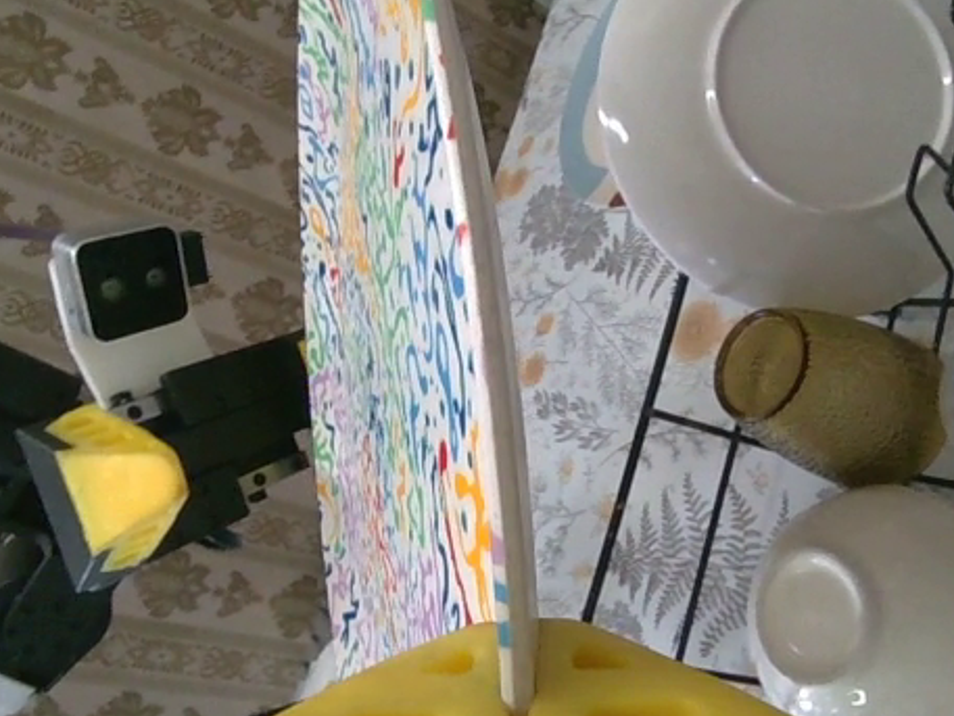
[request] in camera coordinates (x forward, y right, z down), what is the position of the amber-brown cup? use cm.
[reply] (31.3, 12.5, 1.6)
